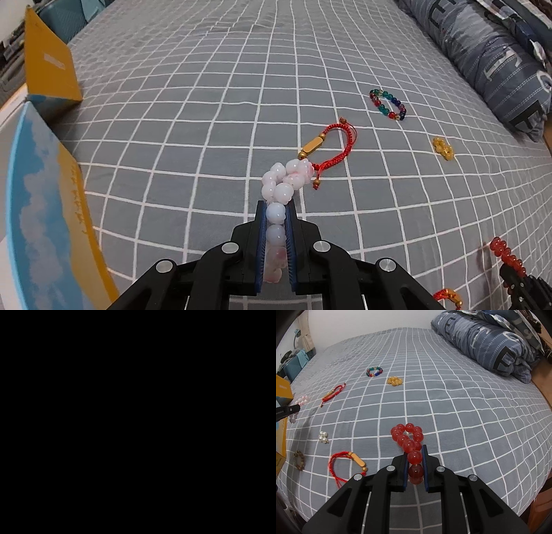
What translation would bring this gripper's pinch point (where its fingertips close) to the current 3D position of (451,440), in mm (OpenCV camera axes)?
(56, -6, 38)

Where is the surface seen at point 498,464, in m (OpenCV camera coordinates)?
(0.142, 0.073, 0.132)

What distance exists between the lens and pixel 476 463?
0.14 metres

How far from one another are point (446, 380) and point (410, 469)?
245mm

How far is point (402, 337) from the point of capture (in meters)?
0.62

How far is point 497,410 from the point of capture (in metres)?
0.20

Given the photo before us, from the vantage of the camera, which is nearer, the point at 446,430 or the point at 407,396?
the point at 446,430

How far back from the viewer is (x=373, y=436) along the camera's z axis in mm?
165

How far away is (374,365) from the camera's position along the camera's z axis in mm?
344

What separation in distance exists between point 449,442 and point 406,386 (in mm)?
161

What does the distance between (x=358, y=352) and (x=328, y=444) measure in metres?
0.63

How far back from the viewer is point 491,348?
26.2 centimetres

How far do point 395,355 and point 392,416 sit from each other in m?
0.37

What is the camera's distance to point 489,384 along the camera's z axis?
25.6 centimetres

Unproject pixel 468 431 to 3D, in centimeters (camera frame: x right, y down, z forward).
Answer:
(9.3, 1.7, 17.5)

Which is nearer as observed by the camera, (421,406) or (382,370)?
(421,406)

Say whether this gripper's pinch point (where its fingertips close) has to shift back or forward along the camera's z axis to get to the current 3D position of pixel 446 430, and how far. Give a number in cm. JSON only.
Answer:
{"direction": "forward", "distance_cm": 4.8}

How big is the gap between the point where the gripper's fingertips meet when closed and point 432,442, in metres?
0.04

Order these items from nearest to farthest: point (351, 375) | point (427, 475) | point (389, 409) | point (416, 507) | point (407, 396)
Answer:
point (427, 475) → point (416, 507) → point (389, 409) → point (407, 396) → point (351, 375)

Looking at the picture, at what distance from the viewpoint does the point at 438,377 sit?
26.9cm

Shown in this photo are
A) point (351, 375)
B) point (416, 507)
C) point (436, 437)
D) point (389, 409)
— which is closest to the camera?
point (416, 507)

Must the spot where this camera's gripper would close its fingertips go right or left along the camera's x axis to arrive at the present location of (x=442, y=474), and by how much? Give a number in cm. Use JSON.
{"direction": "right", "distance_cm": 1.7}

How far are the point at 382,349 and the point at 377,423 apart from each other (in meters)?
0.56

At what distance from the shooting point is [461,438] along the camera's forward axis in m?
0.17

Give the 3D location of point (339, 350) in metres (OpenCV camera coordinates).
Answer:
(-0.685, -0.641, 0.578)

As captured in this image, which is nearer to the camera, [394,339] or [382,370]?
[382,370]
